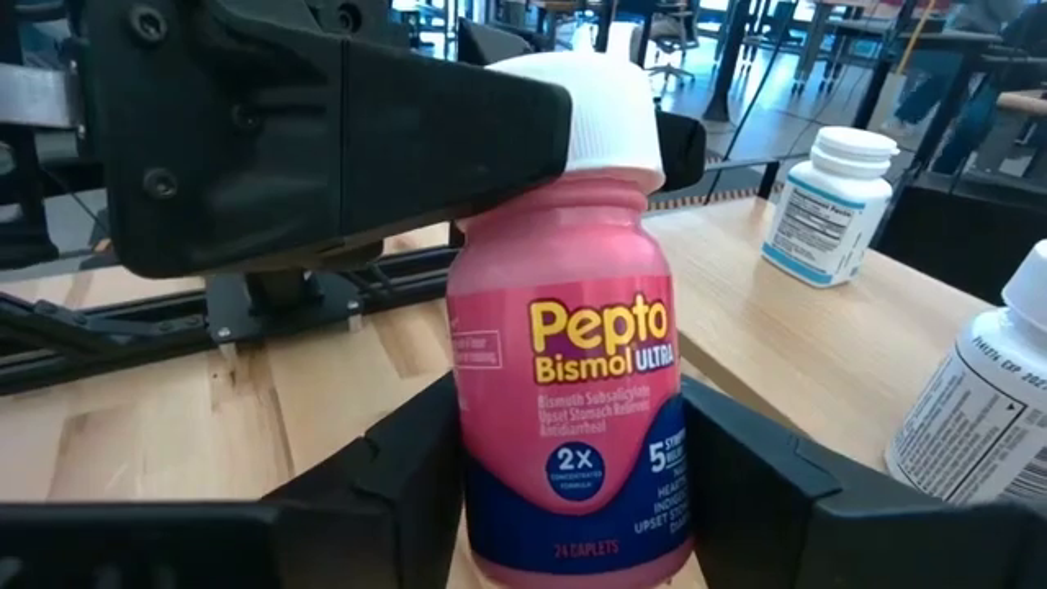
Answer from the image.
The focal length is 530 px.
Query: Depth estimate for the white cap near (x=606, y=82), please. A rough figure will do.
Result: 8 centimeters.
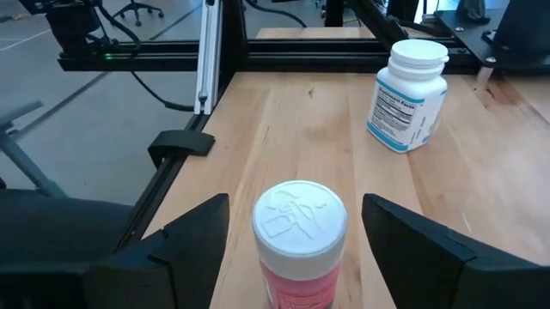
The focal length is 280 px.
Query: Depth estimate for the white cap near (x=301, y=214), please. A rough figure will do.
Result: 11 centimeters.
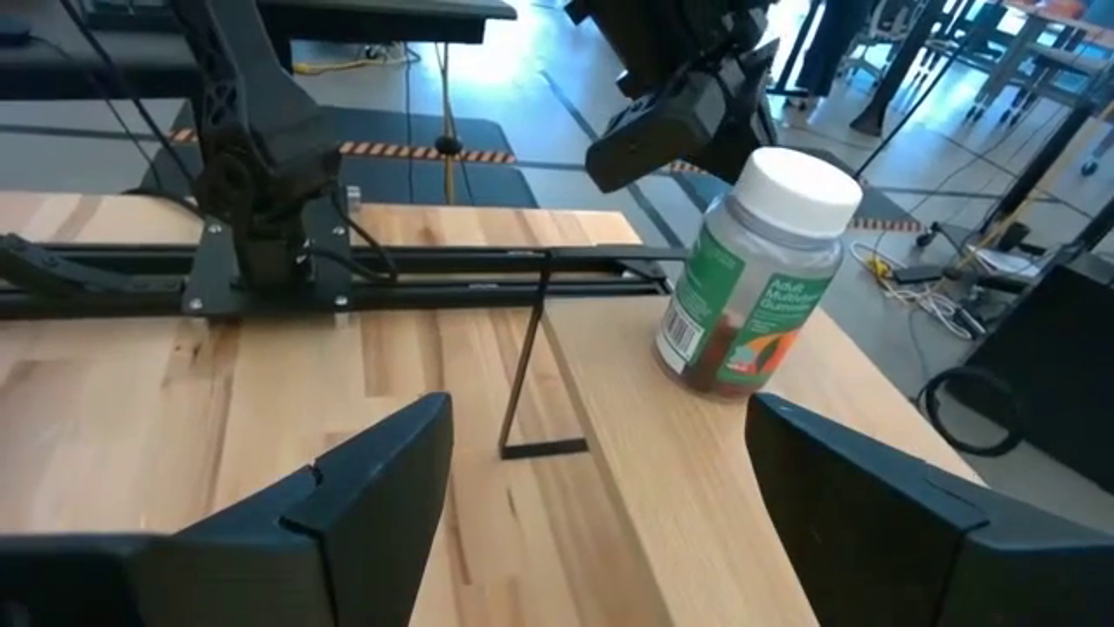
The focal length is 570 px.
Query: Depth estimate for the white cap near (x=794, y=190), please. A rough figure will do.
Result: 23 centimeters.
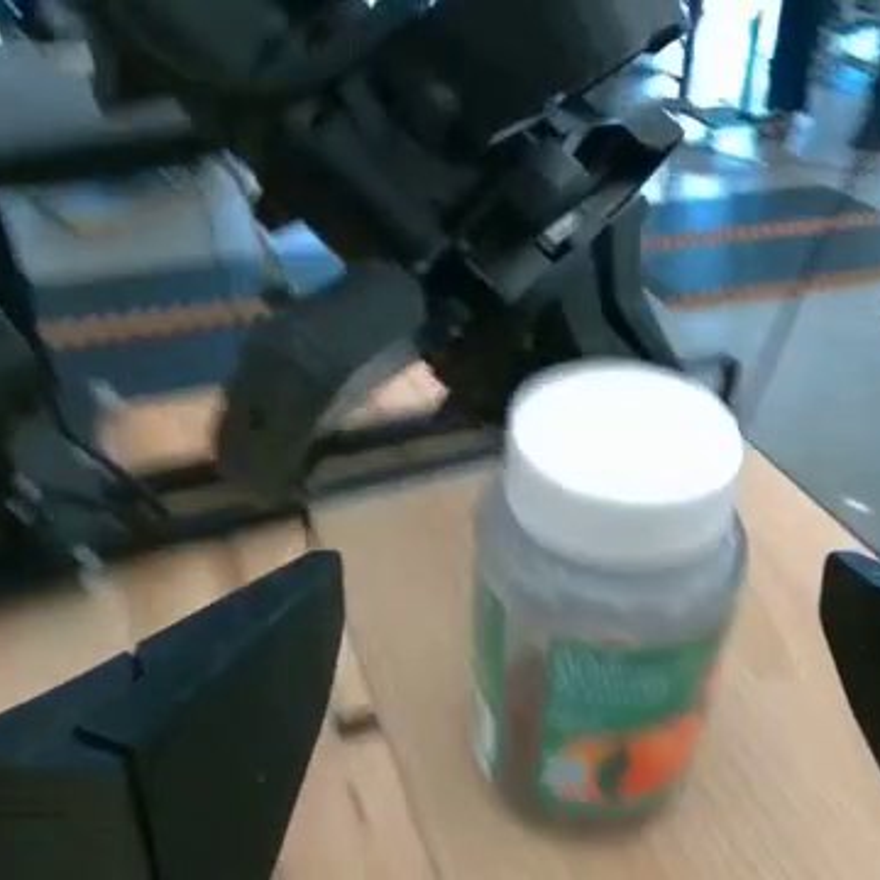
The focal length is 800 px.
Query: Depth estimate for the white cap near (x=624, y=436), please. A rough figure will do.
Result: 16 centimeters.
